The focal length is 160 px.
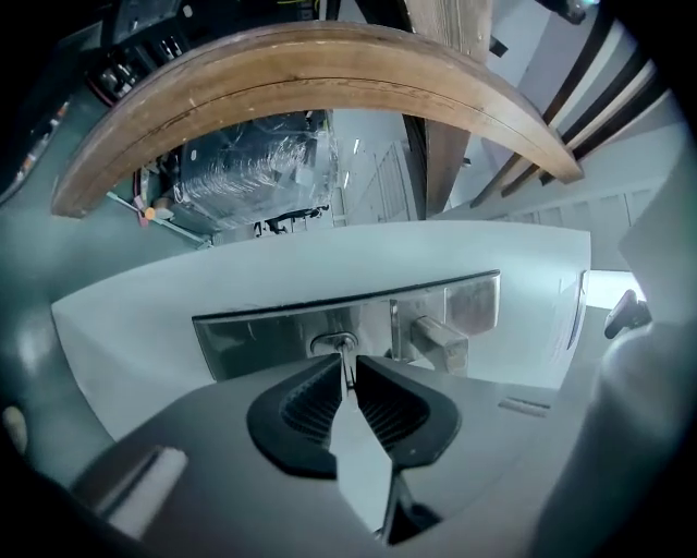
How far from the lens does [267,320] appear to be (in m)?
0.12

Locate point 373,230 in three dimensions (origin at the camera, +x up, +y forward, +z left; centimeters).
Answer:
(3.7, 12.8, -2.0)

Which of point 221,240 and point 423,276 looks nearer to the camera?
point 423,276

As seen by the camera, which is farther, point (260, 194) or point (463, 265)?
point (260, 194)

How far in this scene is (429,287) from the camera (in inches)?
5.30

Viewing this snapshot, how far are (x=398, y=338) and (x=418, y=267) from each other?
6.3 cm

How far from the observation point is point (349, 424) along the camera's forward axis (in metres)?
0.15

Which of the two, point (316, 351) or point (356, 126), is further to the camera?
point (356, 126)

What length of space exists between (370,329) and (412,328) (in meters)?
0.04

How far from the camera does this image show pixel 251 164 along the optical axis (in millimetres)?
562

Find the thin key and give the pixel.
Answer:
(345, 354)

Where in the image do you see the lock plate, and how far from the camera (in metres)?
(261,332), 0.118 metres

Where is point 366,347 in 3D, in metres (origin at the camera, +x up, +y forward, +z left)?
(-0.058, 0.127, -0.015)

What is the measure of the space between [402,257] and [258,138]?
80.3 centimetres

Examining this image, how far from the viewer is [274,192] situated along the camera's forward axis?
28.77 inches

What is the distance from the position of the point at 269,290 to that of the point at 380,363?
0.10 m

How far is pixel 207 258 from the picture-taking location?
4.39 inches

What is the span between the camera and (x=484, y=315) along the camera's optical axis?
5.83 inches

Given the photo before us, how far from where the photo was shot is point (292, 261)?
0.399 ft
